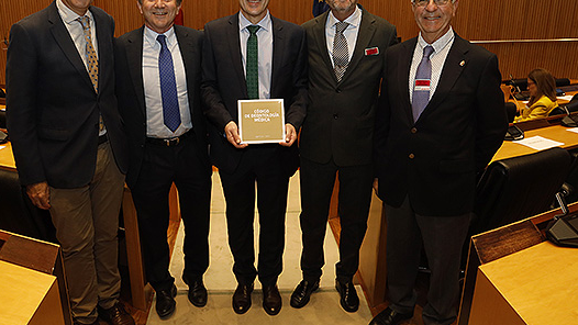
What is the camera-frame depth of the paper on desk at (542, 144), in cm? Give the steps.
Edges: (513, 141), (564, 144)
True size parallel to the image plane: about 34.2 cm
Size in the image = sqrt((564 - 513)^2 + (144 - 141)^2) = 51 px
Focal length: about 430 px
Distance from the camera = focal length * true size / size in the image = 430 * 34.2 / 51 = 288.4 cm
